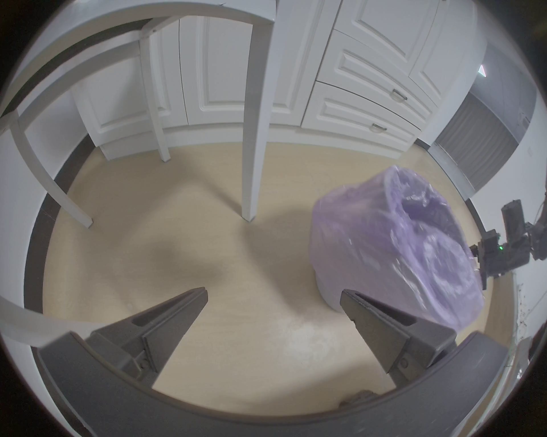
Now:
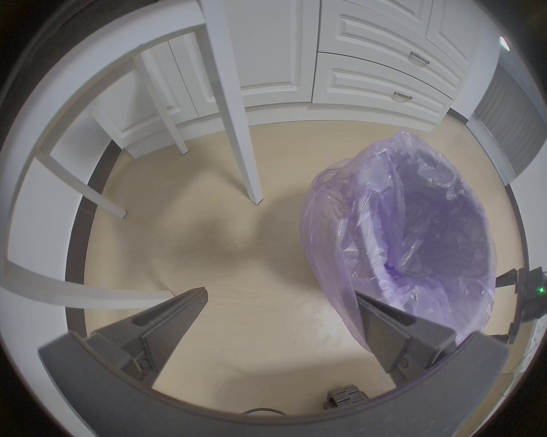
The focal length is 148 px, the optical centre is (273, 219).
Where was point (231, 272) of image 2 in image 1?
[224, 295]
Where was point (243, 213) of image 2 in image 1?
[234, 230]
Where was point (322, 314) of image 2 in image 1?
[324, 330]
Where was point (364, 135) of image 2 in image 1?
[343, 160]
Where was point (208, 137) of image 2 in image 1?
[193, 147]
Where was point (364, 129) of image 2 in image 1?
[343, 155]
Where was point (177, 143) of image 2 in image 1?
[160, 149]
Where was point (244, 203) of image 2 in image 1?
[235, 220]
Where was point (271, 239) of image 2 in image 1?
[266, 258]
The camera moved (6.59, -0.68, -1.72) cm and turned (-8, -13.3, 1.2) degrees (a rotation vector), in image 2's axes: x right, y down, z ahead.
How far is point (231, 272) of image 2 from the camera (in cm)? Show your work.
Same point in image 1: (224, 295)
Lens distortion: too large to triangulate
Depth ≈ 31.2 cm
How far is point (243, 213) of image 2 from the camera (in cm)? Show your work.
Same point in image 1: (234, 230)
Lens distortion: small
Without the rotation = (234, 230) rotated by (8, 13.3, -1.2) degrees = (269, 210)
Disparity in x = 269 − 243 = 26 px
Pixels from centre = 269 − 273 = -4 px
Depth = (focal length × move right − pixels from centre × move ahead) / disparity = (148 × 6.59 − (-4) × (-1.72)) / 26 = (975.32 − 6.88) / 26 = 968.44 / 26 = 37.2 cm
